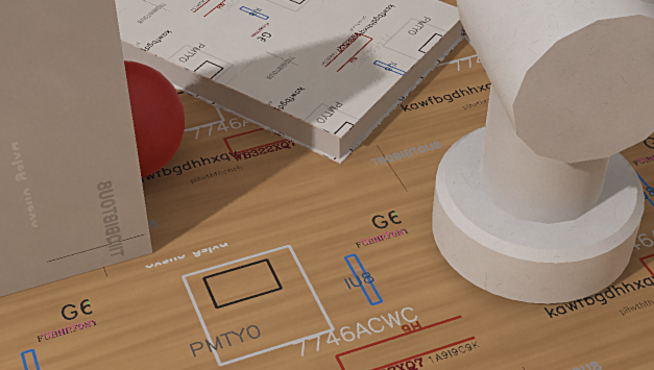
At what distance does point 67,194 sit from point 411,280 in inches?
6.34

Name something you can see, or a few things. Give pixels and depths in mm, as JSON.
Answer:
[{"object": "book", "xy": [281, 35], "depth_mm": 635}]

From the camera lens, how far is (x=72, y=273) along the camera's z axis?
0.528 m

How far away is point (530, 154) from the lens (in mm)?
483

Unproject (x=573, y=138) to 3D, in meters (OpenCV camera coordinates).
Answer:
(0.097, -0.019, 0.456)

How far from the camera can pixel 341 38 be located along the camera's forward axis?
2.078ft

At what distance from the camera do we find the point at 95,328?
50.8 cm

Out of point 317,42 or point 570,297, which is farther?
point 317,42

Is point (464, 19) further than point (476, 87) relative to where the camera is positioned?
No

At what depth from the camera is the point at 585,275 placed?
19.93 inches

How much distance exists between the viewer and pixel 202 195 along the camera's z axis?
1.869 ft

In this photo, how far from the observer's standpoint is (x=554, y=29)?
42.4cm

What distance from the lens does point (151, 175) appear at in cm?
58.0

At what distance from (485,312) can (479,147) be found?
0.080 m

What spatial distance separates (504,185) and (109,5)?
18.7 centimetres

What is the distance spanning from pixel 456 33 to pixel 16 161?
0.285 m

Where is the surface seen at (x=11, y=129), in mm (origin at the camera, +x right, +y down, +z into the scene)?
(-128, -22, 461)
